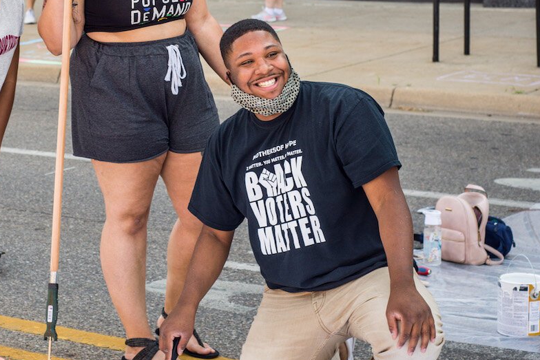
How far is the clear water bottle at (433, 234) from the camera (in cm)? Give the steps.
Edges: (431, 208), (432, 266)
Actual span: about 26.9 cm
Span in pixels = sqrt((432 - 431)^2 + (266 - 208)^2) = 58 px
Focal length: about 1310 px
Distance from the camera = focal length * actual span / span in pixels = 1310 * 26.9 / 58 = 607.6 cm
